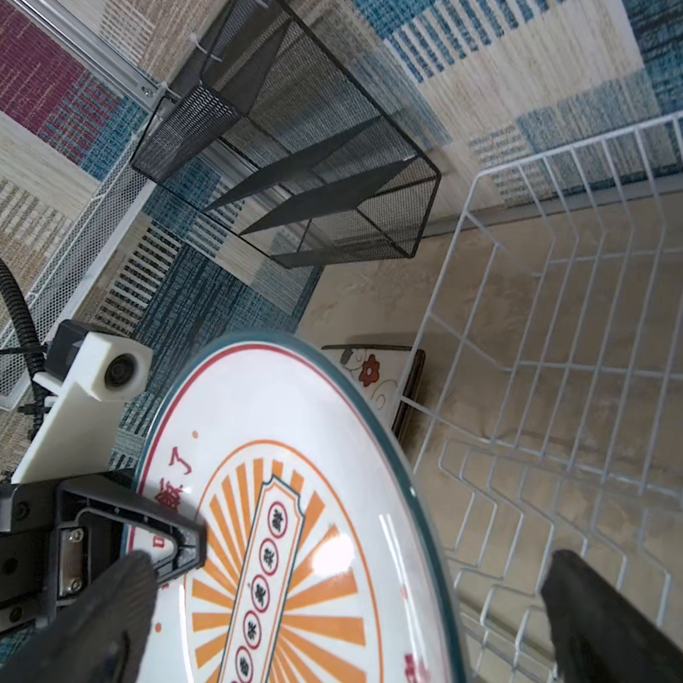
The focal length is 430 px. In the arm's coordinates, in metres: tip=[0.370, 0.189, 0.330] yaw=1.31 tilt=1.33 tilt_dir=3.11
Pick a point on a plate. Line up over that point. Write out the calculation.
Plate: pixel (308, 627)
Spot straight below the gripper: (410, 603)
Offset right in the image ≈ -0.054 m
Offset up in the image ≈ 0.005 m (as if seen from straight overhead; perspective puts the point's pixel below the landing spot)
Image right, in the arm's axes = (cos(yaw), sin(yaw)) = (cos(1.31), sin(1.31)) = (0.258, 0.966)
Image up, in the arm's axes = (-sin(yaw), cos(yaw)) = (-0.966, 0.258)
Move = offset right × image right + offset up × image up = -0.054 × (0.258, 0.966) + 0.005 × (-0.966, 0.258) = (-0.019, -0.051) m
New position = tip + move = (0.370, 0.189) + (-0.019, -0.051) = (0.351, 0.138) m
Distance to move = √((-0.019)² + (-0.051)²) = 0.054 m
Lined up already (within 0.02 m)? 0.054 ≥ 0.02, so no
